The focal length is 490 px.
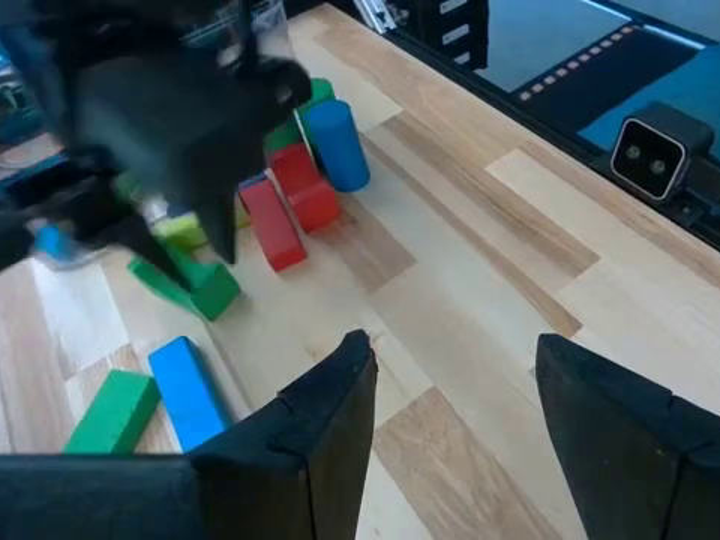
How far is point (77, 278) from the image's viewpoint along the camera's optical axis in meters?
0.370

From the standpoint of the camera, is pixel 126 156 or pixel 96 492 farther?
pixel 126 156

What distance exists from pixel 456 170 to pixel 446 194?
25 millimetres

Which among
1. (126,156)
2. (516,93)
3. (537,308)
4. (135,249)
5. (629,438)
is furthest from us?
(516,93)

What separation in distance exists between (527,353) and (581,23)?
2.009 m

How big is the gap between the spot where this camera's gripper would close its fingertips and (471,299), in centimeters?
18.7

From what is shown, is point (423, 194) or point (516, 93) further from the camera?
point (516, 93)

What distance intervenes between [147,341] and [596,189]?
311 mm

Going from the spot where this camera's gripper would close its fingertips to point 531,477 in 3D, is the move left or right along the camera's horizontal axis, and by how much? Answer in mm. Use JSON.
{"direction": "right", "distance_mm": 60}

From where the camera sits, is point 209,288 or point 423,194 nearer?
point 209,288

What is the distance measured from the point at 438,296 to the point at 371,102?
21.1cm

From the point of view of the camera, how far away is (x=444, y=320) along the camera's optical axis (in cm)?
28.4

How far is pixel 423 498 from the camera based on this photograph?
22.9 centimetres

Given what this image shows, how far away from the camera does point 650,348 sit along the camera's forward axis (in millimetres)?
245

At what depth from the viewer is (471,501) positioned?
223 millimetres

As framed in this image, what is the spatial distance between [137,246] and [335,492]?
20.1 cm

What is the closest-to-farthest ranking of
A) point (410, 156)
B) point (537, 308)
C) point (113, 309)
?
point (537, 308)
point (113, 309)
point (410, 156)

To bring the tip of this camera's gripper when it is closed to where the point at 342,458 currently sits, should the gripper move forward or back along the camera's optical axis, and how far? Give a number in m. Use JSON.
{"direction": "back", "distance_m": 0.032}

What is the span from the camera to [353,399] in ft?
0.261

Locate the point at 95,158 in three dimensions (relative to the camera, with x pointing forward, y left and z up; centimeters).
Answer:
(21.2, 10.8, 4.6)

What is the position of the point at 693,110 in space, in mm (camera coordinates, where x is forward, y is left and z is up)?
(582, -430, 207)

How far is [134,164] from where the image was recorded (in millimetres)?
179

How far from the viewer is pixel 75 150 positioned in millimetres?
211

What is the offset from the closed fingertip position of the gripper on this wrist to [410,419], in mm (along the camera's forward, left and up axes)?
(146, -5, -58)

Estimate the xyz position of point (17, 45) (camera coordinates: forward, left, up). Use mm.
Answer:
(181, 118, 78)

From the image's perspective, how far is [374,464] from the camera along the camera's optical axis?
0.245m

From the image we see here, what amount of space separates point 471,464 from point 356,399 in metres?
0.177
